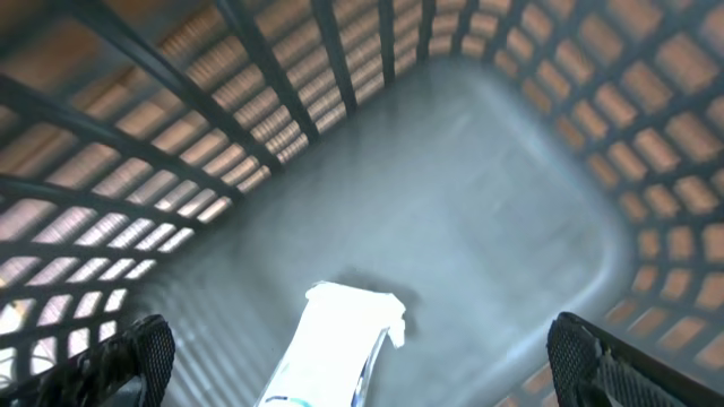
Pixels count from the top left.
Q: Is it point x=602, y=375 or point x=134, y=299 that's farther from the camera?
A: Of point x=602, y=375 and point x=134, y=299, the one sitting further away is point x=134, y=299.
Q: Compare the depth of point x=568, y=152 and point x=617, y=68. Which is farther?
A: Depth comparison of point x=568, y=152 and point x=617, y=68: the farther is point x=568, y=152.
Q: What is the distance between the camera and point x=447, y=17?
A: The camera sees point x=447, y=17 at a depth of 0.246 m.
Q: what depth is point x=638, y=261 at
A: In this image, the depth of point x=638, y=261 is roughly 0.250 m.
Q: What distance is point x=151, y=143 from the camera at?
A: From the lens, point x=151, y=143 is about 0.180 m away.
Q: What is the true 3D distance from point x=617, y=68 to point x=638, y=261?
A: Taking depth into account, point x=617, y=68 and point x=638, y=261 are 0.134 m apart.
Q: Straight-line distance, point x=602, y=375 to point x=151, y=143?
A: The straight-line distance between point x=602, y=375 and point x=151, y=143 is 0.197 m.
